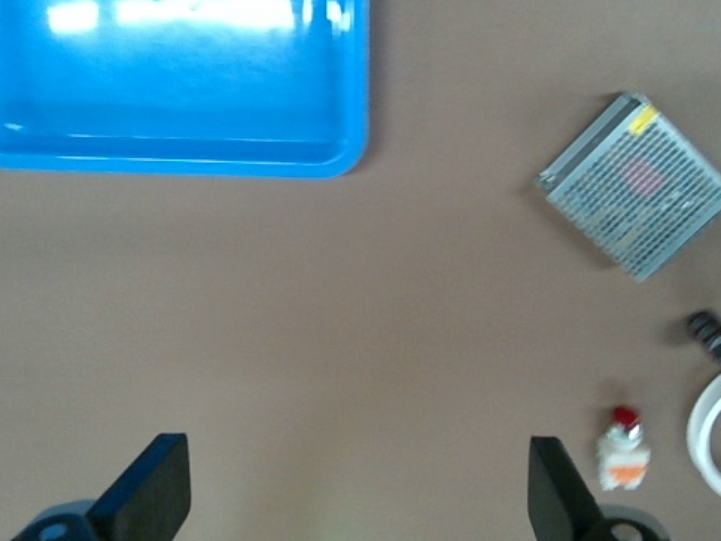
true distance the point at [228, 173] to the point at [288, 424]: 26.2 cm
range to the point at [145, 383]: 58.4 cm
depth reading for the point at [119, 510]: 12.0 cm
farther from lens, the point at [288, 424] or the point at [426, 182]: The point at [288, 424]
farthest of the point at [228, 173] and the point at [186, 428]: The point at [186, 428]
